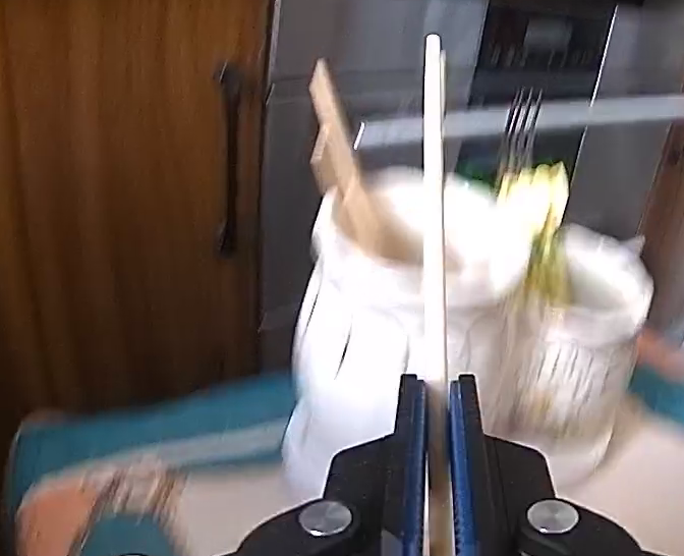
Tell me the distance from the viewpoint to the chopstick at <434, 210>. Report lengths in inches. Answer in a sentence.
Relative to the camera, the chopstick at <434, 210> sits at a depth of 5.9 inches.
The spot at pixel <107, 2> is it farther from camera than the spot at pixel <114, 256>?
No.
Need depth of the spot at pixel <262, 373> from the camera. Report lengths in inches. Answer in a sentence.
From the look of it, the spot at pixel <262, 373> is 23.2 inches from the camera.
